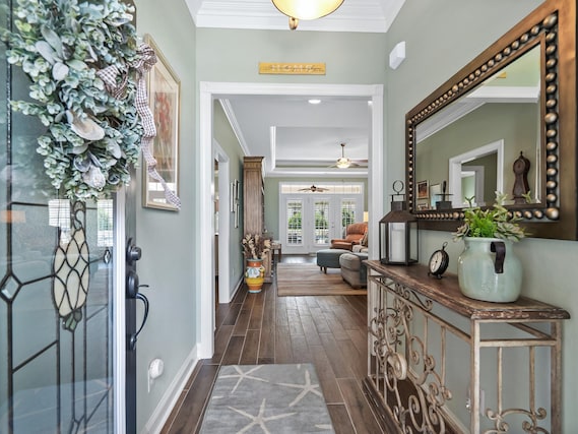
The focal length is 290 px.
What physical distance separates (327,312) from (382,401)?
1.91 metres

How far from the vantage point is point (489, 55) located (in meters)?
1.26

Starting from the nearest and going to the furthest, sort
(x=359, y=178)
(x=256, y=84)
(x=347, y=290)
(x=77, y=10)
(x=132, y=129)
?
(x=77, y=10)
(x=132, y=129)
(x=256, y=84)
(x=347, y=290)
(x=359, y=178)

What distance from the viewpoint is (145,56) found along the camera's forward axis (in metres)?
0.86

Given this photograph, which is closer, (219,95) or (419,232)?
(419,232)

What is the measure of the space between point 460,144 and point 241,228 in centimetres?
454

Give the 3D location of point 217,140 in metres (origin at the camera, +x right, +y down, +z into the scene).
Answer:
(-0.86, -0.92, 3.51)

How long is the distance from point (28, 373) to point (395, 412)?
65.3 inches

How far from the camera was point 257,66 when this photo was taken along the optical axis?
2.44m

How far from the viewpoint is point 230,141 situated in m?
4.38

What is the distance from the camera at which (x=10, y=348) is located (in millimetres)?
675

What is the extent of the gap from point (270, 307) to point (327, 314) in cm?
76

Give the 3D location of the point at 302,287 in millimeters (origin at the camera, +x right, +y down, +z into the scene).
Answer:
(224, 1194, 4963)

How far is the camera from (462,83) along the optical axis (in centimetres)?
143

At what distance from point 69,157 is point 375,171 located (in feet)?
7.17

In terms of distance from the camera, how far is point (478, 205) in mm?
1318

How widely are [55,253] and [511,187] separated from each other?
1571mm

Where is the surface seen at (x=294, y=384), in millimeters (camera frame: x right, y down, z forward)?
(36, 1188, 2065)

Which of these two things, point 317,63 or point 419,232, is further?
point 317,63

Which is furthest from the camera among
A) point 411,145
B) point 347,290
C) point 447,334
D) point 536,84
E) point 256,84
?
point 347,290

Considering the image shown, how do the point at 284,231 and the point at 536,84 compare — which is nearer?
the point at 536,84

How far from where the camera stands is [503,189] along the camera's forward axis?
46.6 inches

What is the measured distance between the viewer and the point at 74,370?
92 cm
